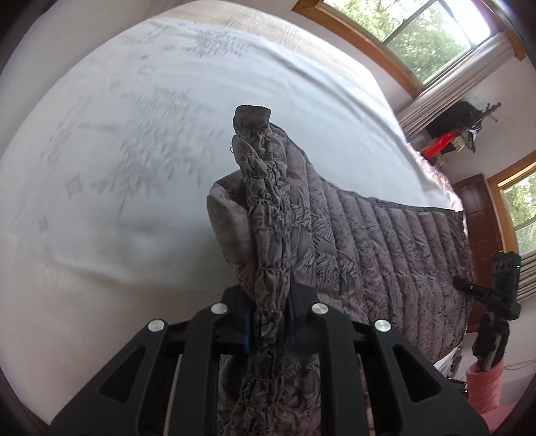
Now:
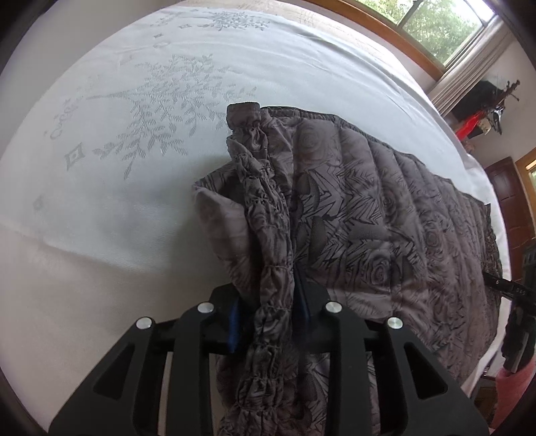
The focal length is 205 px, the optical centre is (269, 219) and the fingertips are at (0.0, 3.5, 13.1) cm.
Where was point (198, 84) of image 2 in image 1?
[176, 126]
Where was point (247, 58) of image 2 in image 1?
[219, 94]
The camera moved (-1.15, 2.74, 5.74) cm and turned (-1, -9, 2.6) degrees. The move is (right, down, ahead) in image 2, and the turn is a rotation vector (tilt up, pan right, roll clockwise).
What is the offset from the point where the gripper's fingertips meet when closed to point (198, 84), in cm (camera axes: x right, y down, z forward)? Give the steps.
Match in image 1: (176, 126)
Lens distortion: too large to triangulate
Depth by eye ≈ 17.0 cm
Right of the camera ≈ -7.3 cm
Down from the camera ≈ -14.1 cm
From the fingertips = (right, down, depth) - fingertips = (-7.3, -14.1, 17.0) - (0.0, 3.5, 13.1) = (-7.3, -17.6, 3.9) cm
Between the fingers? no
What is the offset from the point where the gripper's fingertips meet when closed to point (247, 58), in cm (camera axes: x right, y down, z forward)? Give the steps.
Match in image 1: (219, 94)
Lens distortion: too large to triangulate
Depth by eye ≈ 21.2 cm
Right of the camera ≈ -3.0 cm
Down from the camera ≈ -21.9 cm
From the fingertips = (right, down, depth) - fingertips = (-3.0, -21.9, 21.2) - (0.0, 3.5, 13.1) = (-3.0, -25.4, 8.1) cm
Between the fingers? no
